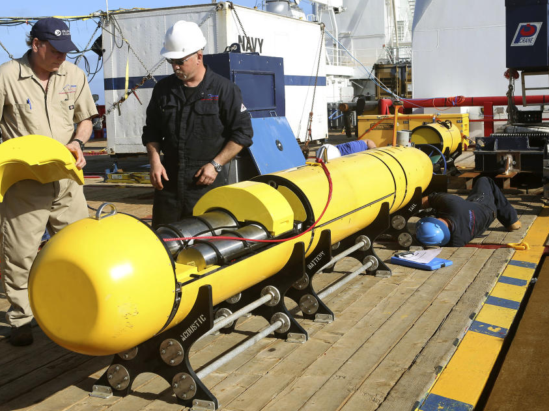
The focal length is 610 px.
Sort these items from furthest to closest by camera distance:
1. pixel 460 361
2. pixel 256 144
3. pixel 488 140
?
pixel 488 140 > pixel 256 144 > pixel 460 361

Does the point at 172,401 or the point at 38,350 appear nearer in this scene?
the point at 172,401

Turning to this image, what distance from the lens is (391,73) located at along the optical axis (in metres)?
28.6

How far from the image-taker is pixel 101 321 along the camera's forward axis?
94.9 inches

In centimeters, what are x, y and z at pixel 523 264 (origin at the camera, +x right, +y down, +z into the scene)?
(214, 51, 531)

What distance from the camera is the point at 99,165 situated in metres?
15.5

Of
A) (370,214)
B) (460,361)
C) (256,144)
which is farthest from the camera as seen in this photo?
(256,144)

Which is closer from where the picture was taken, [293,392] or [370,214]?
[293,392]

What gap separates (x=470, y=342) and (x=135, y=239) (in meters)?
2.16

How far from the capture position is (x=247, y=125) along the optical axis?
3.98 metres

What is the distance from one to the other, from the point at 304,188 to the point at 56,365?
1.78 metres

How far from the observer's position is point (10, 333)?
12.7 ft

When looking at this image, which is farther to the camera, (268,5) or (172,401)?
(268,5)

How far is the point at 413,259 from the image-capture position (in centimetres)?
531

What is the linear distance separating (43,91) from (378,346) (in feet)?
8.33

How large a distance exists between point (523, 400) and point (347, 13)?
29486 mm

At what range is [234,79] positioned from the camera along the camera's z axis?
24.6ft

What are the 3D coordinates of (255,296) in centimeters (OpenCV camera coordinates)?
(-11, 55, 365)

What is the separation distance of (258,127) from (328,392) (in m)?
4.32

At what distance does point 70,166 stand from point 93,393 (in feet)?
3.81

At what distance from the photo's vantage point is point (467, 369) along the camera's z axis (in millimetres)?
3264

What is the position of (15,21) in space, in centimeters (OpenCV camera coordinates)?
(-457, -324, 1068)

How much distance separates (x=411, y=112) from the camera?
19.1 meters
